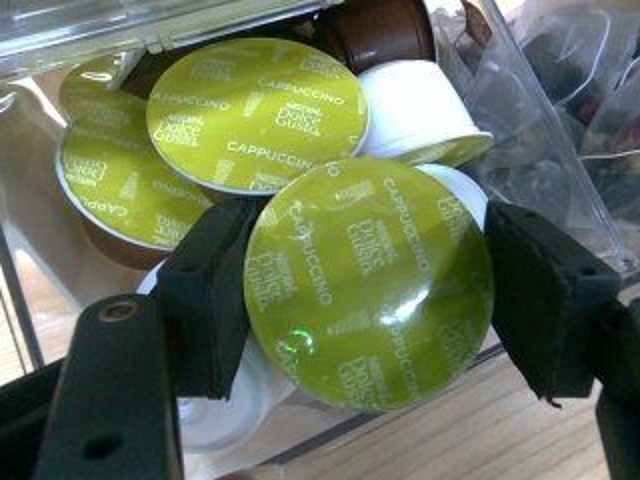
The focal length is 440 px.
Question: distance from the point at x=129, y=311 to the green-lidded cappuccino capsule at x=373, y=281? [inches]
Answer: 1.6

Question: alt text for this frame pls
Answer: Green-topped coffee capsule between two black gripper fingers, with more capsules behind it.

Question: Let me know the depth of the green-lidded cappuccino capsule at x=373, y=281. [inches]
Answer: 3.2

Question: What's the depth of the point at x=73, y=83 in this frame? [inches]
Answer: 5.6

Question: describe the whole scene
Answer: Two dark gripper fingers are on either side of a round capsule with a shiny green lid printed with Cappuccino and Nescafé Dolce Gusto. Behind it, a clear plastic container holds more capsules, some with brown bodies and some with white ones. There's a light wood-look surface underneath, and translucent wrapped items sit off to the right.

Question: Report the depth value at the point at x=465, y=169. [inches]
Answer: 5.5

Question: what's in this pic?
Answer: A black gripper is holding a green-lidded Nescafé Dolce Gusto cappuccino capsule over a clear container with more capsules in it.

